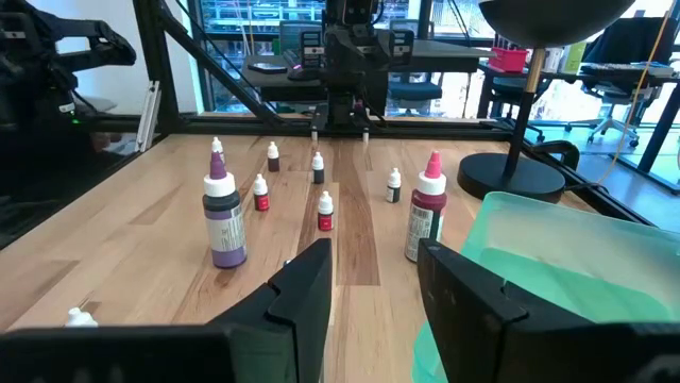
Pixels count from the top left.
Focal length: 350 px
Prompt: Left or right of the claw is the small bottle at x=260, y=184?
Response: left

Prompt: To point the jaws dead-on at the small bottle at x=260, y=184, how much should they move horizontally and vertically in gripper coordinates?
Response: 0.120 m left; 0.090 m down

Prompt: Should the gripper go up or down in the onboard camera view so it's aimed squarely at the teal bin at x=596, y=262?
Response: down

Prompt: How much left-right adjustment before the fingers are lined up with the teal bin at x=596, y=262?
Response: 0.244 m right

